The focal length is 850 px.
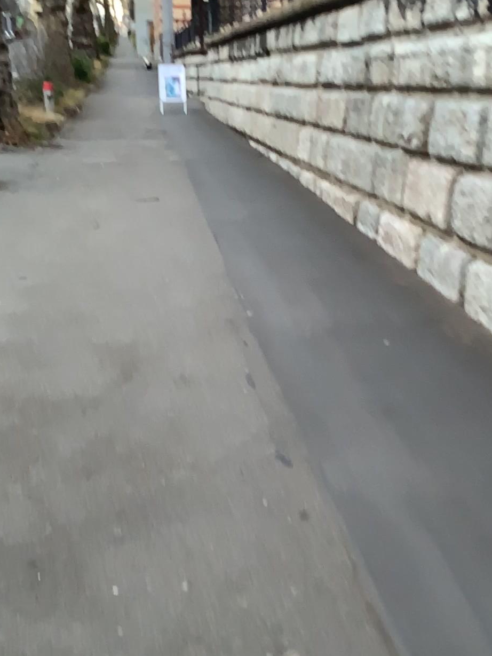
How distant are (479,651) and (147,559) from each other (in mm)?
1076

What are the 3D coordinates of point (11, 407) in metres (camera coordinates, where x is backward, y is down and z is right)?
(-4.05, 0.37, -1.10)

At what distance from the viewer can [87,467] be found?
3428 millimetres

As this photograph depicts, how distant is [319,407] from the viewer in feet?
12.9

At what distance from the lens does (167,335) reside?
4.91 metres

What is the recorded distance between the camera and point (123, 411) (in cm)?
395

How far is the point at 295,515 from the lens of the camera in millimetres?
3017

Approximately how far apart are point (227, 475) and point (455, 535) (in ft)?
3.02

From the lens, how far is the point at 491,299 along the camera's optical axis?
4.89 meters

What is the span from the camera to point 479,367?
437 cm

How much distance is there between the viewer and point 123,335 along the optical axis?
494 centimetres

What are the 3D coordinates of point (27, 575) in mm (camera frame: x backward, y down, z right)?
(-2738, 782, -690)

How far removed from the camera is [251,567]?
2722 millimetres

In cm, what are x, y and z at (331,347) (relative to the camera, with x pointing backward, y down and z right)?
(-467, 11, 47)

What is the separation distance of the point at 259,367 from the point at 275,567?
5.88 ft
